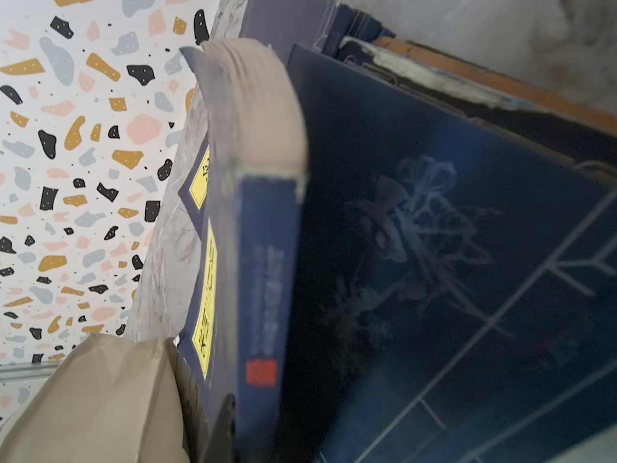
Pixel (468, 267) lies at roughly 8.8 cm from the camera.
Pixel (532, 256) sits 7.8 cm from the camera.
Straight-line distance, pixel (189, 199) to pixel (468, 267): 25.7 cm.
